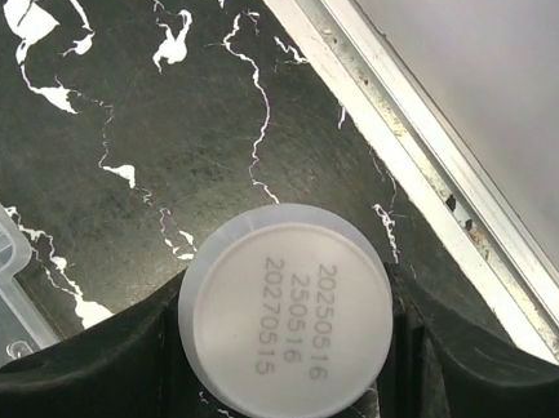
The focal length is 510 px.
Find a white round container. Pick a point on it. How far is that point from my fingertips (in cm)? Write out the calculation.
Where the fingertips would meet: at (294, 272), depth ≈ 14.9 cm
White round container: at (285, 303), depth ≈ 9.7 cm
Ahead = object depth − fingertip depth = 9.7 − 14.9 = -5.2 cm
Right of the fingertips ≈ 0.1 cm
Down from the fingertips ≈ 0.0 cm
Straight-line distance = √(ahead² + right² + down²) = √((-5.2)² + 0.1² + 0.0²) = 5.2 cm
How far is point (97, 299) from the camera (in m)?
0.161
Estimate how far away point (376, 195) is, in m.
0.181
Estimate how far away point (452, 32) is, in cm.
18.5
